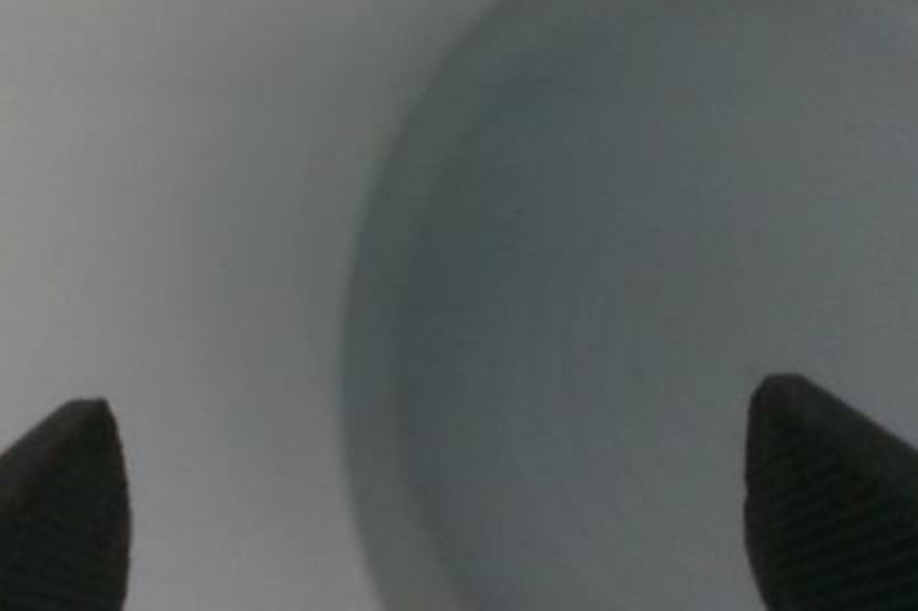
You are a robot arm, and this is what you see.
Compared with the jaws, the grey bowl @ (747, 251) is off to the right.
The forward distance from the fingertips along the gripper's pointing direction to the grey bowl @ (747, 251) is 96 mm.
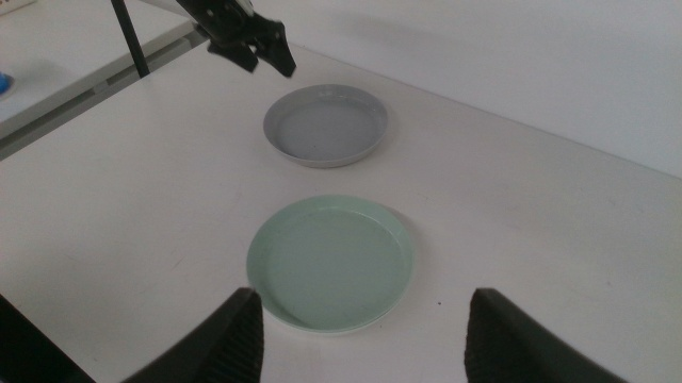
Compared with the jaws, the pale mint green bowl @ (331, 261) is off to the left.
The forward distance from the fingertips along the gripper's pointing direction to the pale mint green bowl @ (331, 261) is 384 mm.
